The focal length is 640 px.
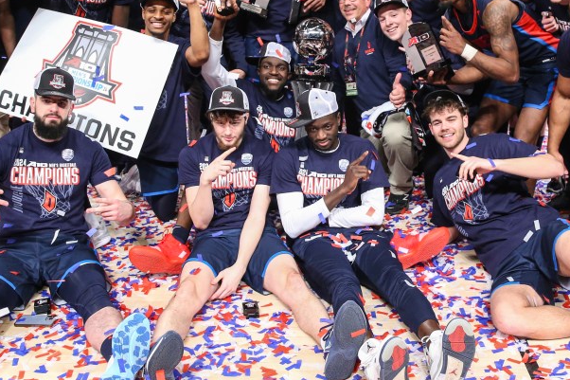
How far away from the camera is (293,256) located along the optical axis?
4071 millimetres

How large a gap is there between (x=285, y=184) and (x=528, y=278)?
5.06 ft

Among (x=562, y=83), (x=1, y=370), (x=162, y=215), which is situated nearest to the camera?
(x=1, y=370)

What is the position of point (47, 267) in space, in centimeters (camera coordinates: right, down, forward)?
(-133, 43, 379)

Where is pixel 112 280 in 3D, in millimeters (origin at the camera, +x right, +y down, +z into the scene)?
(-1105, 573, 4287)

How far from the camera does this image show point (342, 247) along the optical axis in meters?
3.87

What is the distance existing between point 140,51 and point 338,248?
2266 mm

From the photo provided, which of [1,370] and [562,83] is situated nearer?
[1,370]

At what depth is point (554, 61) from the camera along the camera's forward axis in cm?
466

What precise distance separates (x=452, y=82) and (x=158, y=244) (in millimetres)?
2469

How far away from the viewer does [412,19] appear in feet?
17.1

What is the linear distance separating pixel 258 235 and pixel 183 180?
24.9 inches

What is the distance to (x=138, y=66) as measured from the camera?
489 cm

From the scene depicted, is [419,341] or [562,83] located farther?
[562,83]

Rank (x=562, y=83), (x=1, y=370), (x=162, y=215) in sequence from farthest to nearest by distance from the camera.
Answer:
(x=162, y=215) > (x=562, y=83) > (x=1, y=370)

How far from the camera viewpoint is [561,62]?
4106 mm

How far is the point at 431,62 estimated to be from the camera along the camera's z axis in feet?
14.9

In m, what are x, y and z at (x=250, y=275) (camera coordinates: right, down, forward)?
(-0.20, 0.51, 3.94)

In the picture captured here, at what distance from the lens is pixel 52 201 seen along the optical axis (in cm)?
388

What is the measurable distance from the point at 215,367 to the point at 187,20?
3.24 m

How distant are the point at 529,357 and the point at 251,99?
2686 mm

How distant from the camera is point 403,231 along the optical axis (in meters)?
4.69

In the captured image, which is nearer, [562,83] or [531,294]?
[531,294]
